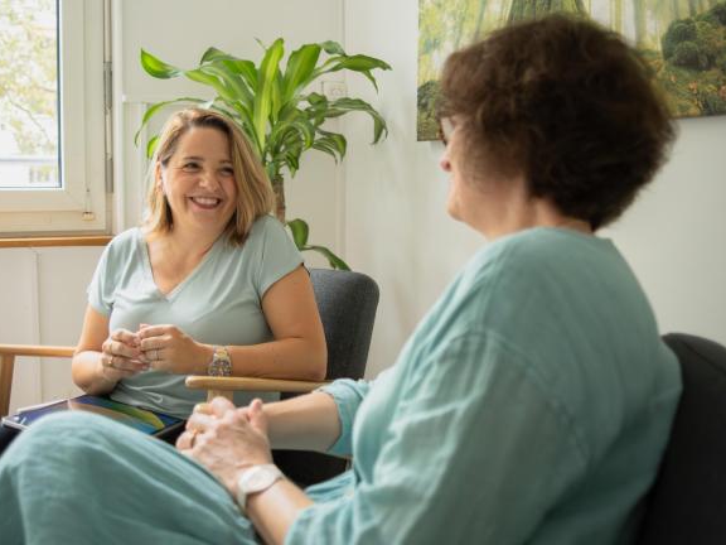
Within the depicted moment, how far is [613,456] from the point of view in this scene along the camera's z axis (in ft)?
3.04

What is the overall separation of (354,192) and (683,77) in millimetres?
1779

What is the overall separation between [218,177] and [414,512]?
1.35 m

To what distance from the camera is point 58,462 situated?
40.0 inches

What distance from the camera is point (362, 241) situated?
10.7ft

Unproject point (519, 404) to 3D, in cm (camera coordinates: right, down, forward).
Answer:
(15, 13, 84)

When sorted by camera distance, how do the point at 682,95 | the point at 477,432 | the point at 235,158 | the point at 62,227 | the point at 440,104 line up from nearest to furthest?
the point at 477,432
the point at 440,104
the point at 682,95
the point at 235,158
the point at 62,227

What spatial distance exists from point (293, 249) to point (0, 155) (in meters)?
1.57

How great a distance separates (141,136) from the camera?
10.2ft

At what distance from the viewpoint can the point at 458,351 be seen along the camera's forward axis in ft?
2.87

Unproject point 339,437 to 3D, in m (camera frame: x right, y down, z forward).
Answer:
(-0.04, 0.29, 1.47)

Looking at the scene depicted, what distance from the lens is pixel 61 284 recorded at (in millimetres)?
3025

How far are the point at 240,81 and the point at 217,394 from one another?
4.11 ft

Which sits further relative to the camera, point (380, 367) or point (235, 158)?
point (380, 367)

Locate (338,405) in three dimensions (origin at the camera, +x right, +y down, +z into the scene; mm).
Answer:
(-43, 232, 1472)

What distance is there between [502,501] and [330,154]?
242 centimetres

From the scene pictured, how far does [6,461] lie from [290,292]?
1.00m

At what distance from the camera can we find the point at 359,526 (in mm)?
902

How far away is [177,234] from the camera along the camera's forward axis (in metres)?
2.12

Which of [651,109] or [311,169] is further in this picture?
[311,169]

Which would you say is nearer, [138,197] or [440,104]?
[440,104]

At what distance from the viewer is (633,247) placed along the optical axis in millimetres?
1878

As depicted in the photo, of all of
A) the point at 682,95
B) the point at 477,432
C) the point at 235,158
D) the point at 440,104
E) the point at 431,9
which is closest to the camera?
the point at 477,432
